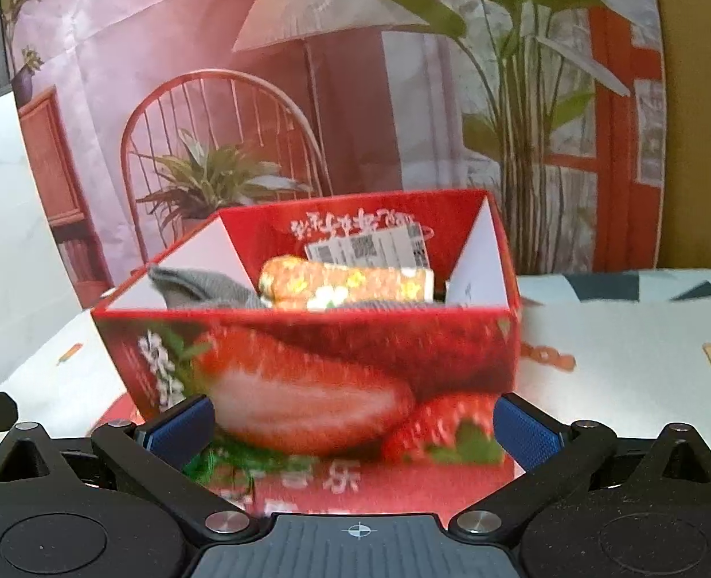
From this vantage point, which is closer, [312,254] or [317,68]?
[312,254]

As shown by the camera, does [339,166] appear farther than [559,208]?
Yes

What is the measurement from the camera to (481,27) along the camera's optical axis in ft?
1.528

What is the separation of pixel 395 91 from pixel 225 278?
360 millimetres

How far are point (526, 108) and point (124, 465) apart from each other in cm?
57.9

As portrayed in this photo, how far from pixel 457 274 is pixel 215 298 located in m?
0.228

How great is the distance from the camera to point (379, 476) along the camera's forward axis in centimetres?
27.6

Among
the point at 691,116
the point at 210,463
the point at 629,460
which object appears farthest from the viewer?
the point at 691,116

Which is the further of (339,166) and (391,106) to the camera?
(339,166)

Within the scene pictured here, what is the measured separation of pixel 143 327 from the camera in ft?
0.891

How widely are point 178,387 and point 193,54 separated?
540 millimetres

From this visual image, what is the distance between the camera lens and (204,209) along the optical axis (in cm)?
70.7

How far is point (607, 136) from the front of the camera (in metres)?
0.483

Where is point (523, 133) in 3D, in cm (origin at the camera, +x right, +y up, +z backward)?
(22.7, 21.1, -52.0)

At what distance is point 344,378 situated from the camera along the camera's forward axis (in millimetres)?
248

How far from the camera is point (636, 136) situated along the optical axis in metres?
0.467

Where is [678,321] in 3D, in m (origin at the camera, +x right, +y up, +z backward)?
(0.334, -0.033, -0.350)

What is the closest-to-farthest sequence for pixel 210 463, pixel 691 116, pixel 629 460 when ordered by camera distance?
pixel 629 460 → pixel 210 463 → pixel 691 116

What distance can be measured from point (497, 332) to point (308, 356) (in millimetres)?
108

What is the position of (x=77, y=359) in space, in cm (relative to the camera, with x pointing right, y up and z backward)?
(-36.6, -9.1, -47.3)

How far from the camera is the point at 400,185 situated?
2.006 ft

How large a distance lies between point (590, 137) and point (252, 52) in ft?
1.632

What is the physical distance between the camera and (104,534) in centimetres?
4.6
